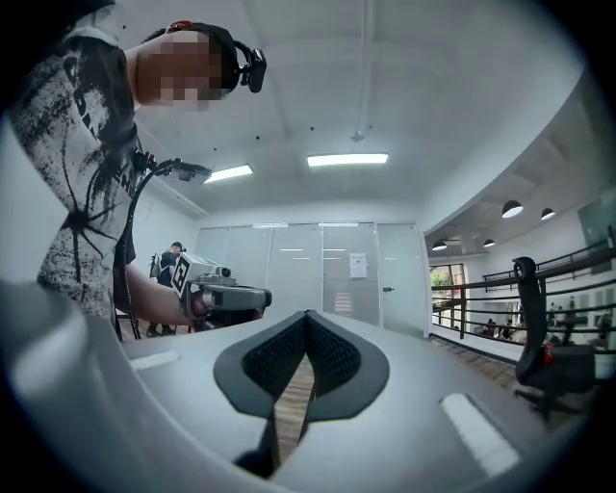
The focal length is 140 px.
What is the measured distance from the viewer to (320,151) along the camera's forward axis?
8.649 ft

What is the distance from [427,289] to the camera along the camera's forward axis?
2238 mm

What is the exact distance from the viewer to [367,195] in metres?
2.968

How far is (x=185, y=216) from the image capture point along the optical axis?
2897 mm

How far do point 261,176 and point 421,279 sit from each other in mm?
4128

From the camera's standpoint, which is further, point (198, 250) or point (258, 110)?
point (198, 250)

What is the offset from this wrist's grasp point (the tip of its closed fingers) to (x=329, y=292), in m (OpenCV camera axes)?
(0.384, 0.843, 2.397)

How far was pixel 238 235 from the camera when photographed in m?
3.002

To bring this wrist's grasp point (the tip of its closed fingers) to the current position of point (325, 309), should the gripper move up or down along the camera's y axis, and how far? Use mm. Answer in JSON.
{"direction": "down", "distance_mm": 1141}

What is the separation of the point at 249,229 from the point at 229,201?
1.057 meters

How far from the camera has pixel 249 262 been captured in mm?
2796

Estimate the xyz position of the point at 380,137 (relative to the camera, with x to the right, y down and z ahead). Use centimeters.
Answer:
(133.0, -193.5, 217.9)

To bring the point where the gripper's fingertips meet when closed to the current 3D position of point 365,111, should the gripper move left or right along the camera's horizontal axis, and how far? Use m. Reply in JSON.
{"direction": "right", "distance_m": 0.914}

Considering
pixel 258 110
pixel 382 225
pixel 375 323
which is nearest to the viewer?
pixel 258 110

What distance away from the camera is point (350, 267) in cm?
259.3

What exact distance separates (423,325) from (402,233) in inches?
73.15

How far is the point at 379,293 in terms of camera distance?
7.874 ft

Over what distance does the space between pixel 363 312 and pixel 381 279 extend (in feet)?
2.231

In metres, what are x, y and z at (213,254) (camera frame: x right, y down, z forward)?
(-2.147, 0.285, 2.933)

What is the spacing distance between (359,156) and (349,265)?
181.4 centimetres

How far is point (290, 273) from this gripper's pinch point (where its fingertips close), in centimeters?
263.5

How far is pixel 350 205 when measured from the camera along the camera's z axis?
2945 mm

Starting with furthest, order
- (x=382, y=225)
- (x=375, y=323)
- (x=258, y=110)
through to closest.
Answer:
(x=382, y=225) > (x=375, y=323) > (x=258, y=110)

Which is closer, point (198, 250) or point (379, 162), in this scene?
point (379, 162)

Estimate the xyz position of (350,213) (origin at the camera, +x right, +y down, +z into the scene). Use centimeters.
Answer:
(86.9, -59.2, 289.3)

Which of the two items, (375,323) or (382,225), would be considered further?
(382,225)

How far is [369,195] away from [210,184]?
153.10 inches
